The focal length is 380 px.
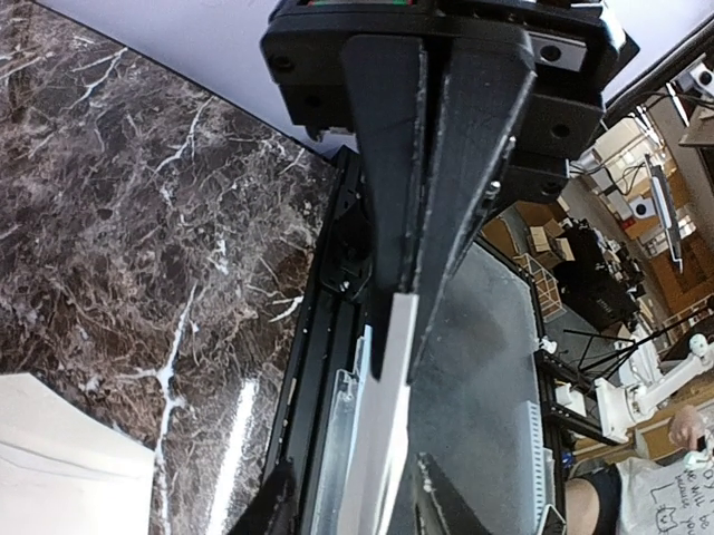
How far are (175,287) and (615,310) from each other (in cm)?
382.6

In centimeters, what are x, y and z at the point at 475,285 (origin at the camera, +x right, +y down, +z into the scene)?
(23.8, 3.1, 68.4)

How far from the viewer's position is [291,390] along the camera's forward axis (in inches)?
14.67

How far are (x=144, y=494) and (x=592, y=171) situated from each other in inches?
31.08

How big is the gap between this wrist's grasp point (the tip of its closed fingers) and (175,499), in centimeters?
25.3

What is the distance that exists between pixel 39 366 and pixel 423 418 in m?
0.424

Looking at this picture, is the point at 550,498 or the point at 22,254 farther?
the point at 550,498

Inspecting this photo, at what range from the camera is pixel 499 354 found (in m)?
0.625

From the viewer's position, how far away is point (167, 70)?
1.632 ft

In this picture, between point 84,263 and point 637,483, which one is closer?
point 84,263

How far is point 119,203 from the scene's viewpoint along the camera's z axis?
13.94 inches

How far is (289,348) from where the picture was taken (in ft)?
1.298

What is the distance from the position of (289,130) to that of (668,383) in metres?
0.960

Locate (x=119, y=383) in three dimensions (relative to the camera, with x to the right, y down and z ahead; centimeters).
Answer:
(-19.2, 9.7, 27.5)

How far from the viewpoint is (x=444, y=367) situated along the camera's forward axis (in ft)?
1.719

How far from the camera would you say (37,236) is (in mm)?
280

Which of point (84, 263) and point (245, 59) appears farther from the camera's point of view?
point (245, 59)

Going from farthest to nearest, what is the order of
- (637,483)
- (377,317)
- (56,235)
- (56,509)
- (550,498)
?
(637,483) > (550,498) > (56,235) > (56,509) > (377,317)

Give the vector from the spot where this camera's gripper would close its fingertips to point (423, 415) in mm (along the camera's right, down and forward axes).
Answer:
(94, 131, 363)

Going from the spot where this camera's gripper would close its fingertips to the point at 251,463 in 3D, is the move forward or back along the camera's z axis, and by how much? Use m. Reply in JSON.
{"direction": "forward", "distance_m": 0.216}

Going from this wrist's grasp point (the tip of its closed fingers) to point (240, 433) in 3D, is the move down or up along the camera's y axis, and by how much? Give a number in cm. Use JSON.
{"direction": "down", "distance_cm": 9.5}

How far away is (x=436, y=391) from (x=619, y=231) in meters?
5.078

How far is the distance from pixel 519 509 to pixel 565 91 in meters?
0.596

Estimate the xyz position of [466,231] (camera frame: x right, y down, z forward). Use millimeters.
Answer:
(26, -8, 79)

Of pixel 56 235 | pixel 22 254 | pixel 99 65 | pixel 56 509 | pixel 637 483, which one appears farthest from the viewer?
pixel 637 483

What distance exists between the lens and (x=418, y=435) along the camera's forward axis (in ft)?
1.430

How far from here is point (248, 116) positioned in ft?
1.818
